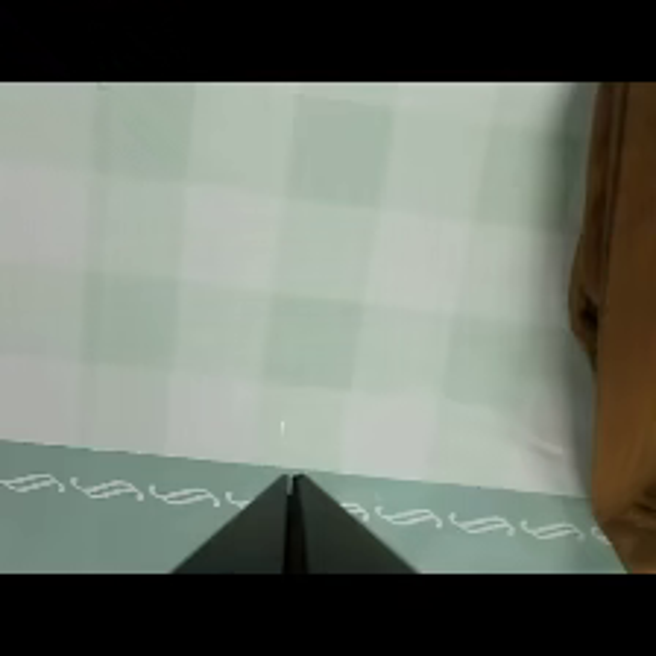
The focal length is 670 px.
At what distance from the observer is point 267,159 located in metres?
0.28

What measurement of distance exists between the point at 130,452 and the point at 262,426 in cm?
6.4

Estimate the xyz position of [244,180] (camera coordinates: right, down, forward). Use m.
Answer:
(-0.017, -0.079, 0.287)

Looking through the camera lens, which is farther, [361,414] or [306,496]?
[361,414]

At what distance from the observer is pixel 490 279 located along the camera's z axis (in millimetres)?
304

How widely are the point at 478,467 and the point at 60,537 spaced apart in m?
0.21

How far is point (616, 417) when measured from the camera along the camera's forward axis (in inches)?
12.10

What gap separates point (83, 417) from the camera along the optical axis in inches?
12.39

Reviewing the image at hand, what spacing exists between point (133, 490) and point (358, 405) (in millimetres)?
116

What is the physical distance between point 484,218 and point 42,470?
23.5 cm

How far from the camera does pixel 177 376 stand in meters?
0.31

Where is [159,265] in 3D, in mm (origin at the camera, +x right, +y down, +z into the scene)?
(-55, -44, 297)

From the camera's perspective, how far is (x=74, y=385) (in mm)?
310

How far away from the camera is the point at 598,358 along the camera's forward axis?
0.30 meters

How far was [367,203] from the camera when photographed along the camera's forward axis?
0.959 ft

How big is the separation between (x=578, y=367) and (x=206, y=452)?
182 millimetres

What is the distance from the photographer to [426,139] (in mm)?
287

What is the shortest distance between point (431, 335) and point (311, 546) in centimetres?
18.2

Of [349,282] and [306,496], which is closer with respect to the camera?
[306,496]

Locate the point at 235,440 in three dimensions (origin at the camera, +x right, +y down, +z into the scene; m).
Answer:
(-0.024, 0.037, 0.322)
